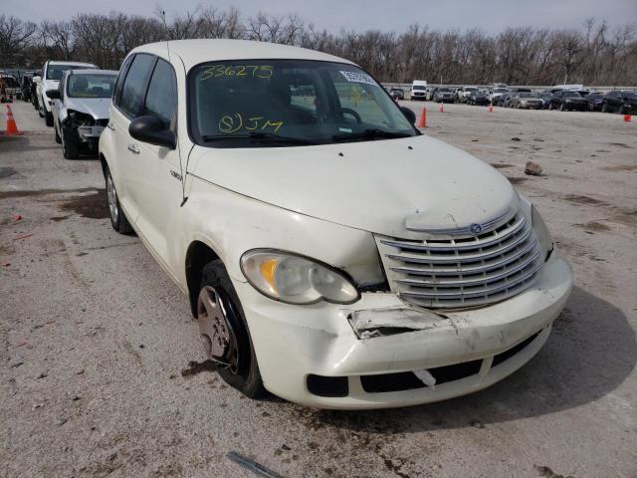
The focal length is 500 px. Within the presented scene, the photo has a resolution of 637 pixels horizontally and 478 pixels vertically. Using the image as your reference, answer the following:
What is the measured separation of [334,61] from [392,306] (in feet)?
8.40

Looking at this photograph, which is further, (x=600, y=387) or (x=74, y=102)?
(x=74, y=102)

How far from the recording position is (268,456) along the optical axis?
2.26 m

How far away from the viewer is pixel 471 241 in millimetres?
2354

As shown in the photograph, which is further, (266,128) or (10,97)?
(10,97)

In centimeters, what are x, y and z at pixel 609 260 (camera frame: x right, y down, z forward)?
(283, 21, 481)

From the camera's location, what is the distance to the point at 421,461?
2242 mm

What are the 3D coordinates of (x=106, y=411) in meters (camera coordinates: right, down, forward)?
(-1.09, 0.88, 2.54)

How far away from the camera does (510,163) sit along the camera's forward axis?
1049cm

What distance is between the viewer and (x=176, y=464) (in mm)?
2211

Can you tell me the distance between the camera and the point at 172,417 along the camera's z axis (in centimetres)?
251

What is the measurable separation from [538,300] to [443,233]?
0.62 meters

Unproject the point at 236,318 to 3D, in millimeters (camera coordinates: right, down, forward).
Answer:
(-408, 393, 2461)

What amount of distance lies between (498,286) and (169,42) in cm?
317

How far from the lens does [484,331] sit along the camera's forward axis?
2.19 m

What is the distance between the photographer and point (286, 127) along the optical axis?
10.4 ft

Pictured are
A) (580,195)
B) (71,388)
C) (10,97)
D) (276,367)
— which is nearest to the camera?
(276,367)

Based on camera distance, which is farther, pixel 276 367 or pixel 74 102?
pixel 74 102

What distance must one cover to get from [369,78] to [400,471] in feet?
10.1

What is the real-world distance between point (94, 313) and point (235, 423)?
5.58 feet

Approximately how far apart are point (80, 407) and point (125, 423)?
302mm

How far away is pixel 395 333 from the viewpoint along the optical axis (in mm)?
2105

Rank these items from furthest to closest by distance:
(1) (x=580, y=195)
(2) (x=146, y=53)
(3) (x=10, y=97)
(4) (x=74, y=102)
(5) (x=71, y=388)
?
(3) (x=10, y=97), (4) (x=74, y=102), (1) (x=580, y=195), (2) (x=146, y=53), (5) (x=71, y=388)
